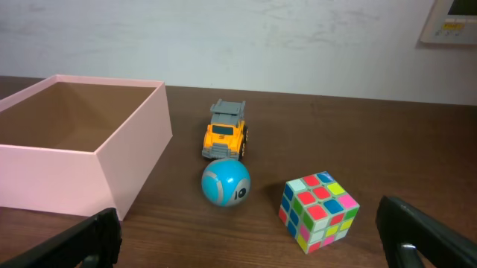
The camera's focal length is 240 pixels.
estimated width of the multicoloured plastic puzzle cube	7.5 centimetres
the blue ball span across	5.7 centimetres
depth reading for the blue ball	27.6 centimetres
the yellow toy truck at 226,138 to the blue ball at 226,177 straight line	9.4 centimetres
